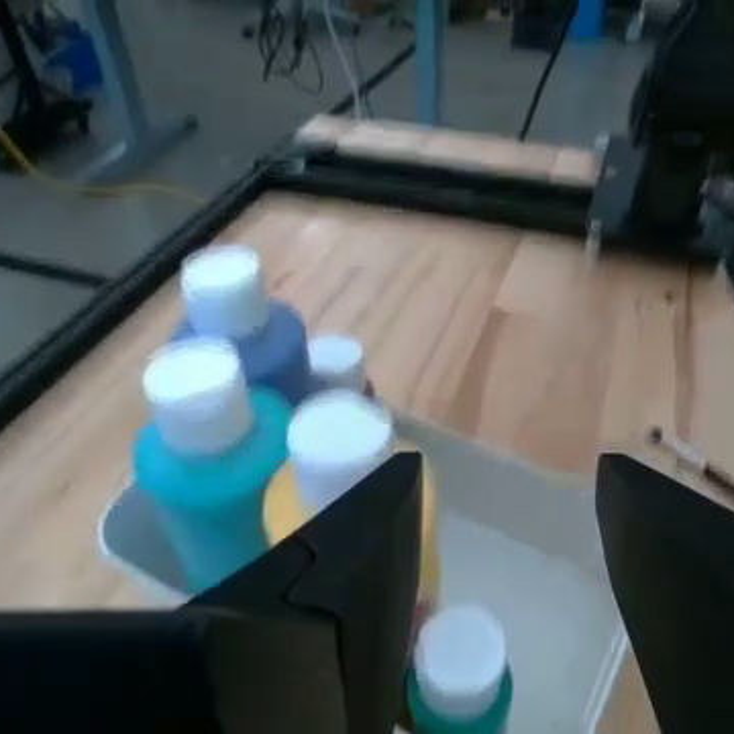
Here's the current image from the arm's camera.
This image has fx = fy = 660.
relative position of the tray seen at x=518, y=527 wrt fingertips in gripper coords
Report lengths in cm. Answer in a sentence.
Answer:
In gripper coordinates, the offset from the fingertips to the tray seen at x=518, y=527 is 2.1cm to the right, 12.8cm down and 18.6cm forward.
how far ahead along the gripper direction is the white cap seen at x=196, y=390
Report lengths in cm. Answer in a sentence.
Answer:
Looking down the gripper's axis, the fingertips are behind the white cap seen at x=196, y=390 by 7.2cm.
Left of the end effector or right of it, where's the white cap seen at x=196, y=390? Answer in a sentence.
Answer:
The white cap seen at x=196, y=390 is positioned to the gripper's left.
